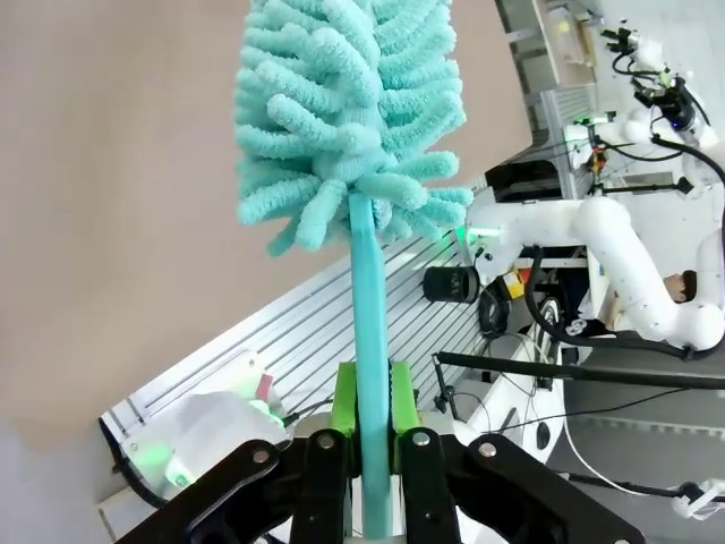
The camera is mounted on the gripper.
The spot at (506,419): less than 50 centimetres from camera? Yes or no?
no

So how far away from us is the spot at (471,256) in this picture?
104.4 centimetres

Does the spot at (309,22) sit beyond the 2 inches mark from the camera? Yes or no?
yes

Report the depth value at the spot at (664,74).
67.5 centimetres

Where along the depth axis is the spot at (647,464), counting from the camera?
258.8 centimetres

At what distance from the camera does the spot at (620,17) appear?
277.8 centimetres

